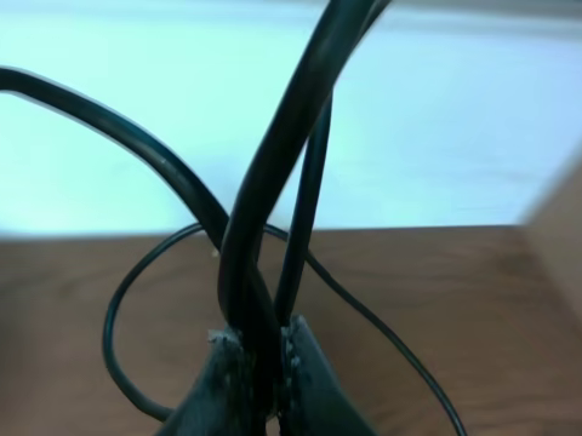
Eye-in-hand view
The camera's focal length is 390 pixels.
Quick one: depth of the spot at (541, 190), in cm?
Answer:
It's 71.2 cm away.
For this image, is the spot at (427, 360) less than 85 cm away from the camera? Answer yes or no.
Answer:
Yes.
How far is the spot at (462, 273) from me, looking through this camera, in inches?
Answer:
The camera is 27.2 in from the spot at (462, 273).
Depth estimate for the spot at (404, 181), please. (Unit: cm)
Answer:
That's 64.2 cm.
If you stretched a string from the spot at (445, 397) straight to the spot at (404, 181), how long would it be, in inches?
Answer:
I get 12.5 in.
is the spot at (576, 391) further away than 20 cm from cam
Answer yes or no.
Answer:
Yes.
